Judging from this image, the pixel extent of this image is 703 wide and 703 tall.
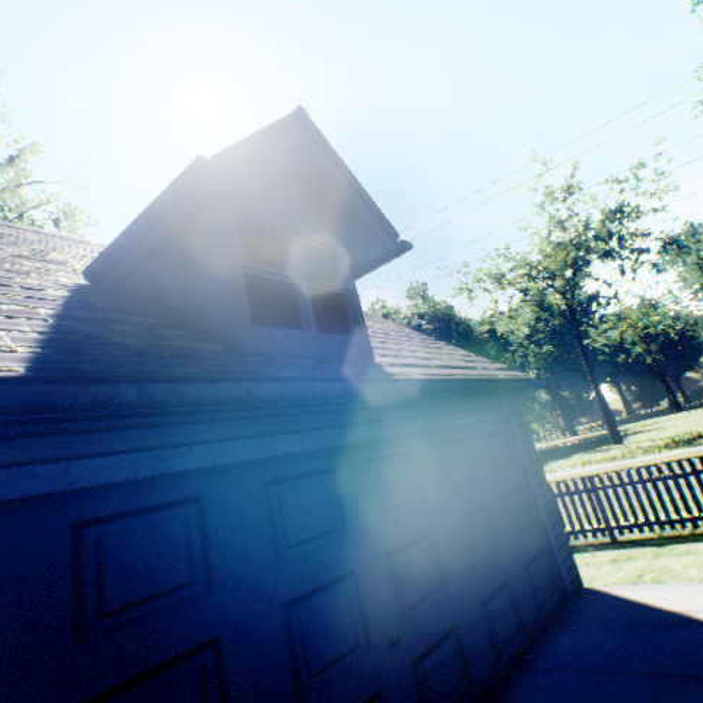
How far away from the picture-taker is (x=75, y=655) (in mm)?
2716

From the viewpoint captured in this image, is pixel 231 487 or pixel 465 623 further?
pixel 465 623

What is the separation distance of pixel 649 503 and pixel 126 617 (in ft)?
34.4

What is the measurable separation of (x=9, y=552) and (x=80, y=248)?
6.48 metres

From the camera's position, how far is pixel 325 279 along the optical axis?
620 cm

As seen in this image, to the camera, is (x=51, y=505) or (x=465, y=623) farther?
(x=465, y=623)

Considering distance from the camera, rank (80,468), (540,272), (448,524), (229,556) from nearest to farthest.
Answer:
(80,468) → (229,556) → (448,524) → (540,272)

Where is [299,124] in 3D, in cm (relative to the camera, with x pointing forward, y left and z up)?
(569, 66, 291)

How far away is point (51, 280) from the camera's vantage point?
494 centimetres

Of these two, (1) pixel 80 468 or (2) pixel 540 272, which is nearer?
(1) pixel 80 468

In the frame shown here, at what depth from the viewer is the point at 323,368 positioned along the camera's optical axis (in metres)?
4.87

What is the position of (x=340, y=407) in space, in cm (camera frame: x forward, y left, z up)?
(499, 12, -56)

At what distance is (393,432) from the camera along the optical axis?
5556mm

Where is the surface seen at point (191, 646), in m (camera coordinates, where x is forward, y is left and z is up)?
(3.20, 1.03, -1.88)

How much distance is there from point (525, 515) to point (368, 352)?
3.83 metres

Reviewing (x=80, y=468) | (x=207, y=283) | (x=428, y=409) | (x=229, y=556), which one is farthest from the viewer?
(x=428, y=409)

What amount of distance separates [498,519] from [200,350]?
194 inches

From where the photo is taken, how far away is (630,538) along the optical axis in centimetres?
1025

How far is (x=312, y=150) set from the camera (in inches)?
226

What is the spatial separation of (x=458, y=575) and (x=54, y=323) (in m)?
4.97

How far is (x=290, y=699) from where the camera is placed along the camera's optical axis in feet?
11.9

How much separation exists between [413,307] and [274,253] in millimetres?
60093

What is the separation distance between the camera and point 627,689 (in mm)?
4967
